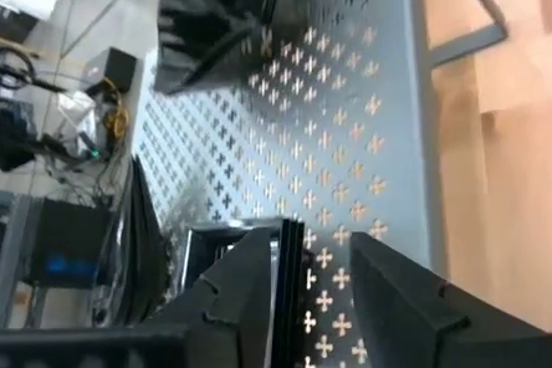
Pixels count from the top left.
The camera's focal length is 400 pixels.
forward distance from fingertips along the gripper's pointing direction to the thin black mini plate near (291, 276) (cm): 3.0
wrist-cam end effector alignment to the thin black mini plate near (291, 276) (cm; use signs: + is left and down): [0.4, 2.9]
